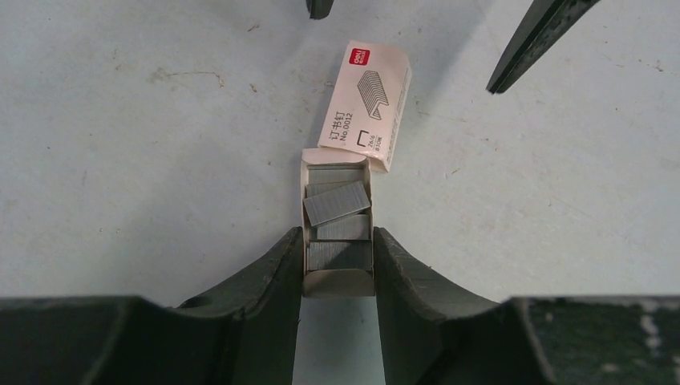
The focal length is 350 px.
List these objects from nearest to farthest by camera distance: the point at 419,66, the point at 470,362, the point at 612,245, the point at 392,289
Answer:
the point at 470,362 < the point at 392,289 < the point at 612,245 < the point at 419,66

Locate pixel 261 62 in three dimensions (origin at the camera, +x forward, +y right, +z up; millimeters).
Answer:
(181, -42, 69)

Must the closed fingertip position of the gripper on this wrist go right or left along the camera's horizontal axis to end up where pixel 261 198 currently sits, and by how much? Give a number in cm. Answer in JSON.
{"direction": "left", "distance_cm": 3.6}

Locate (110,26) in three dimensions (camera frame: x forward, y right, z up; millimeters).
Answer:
(191, -129, 94)

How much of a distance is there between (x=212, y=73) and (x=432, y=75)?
0.114 meters

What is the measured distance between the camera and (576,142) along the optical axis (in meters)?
0.163

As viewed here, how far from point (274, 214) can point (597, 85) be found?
6.72 inches

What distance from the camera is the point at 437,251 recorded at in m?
0.151

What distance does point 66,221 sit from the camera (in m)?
0.161

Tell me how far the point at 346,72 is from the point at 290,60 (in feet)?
0.136

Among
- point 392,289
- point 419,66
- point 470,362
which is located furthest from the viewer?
point 419,66

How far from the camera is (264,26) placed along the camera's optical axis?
0.613 ft

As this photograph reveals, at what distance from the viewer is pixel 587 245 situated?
15.0cm

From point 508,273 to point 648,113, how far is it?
10.7 cm

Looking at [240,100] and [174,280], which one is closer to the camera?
[174,280]

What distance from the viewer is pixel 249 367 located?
61 millimetres

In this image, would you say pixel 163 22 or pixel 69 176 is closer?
pixel 69 176

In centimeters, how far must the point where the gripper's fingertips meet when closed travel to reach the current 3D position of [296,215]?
2.3

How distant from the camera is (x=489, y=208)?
0.156 meters

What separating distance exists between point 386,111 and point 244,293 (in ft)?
0.327

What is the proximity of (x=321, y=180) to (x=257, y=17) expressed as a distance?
10.6 centimetres

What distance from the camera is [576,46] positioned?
17.6 cm

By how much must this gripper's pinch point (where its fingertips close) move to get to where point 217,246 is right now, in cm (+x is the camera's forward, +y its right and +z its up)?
(0.6, -5.5, -0.6)

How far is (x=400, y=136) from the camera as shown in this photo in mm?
166

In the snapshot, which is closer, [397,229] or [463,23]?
[397,229]

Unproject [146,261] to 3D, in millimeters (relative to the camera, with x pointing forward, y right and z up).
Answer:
(155, -88, -31)

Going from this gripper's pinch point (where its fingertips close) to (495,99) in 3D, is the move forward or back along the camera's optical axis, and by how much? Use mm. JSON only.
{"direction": "forward", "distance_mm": 21}
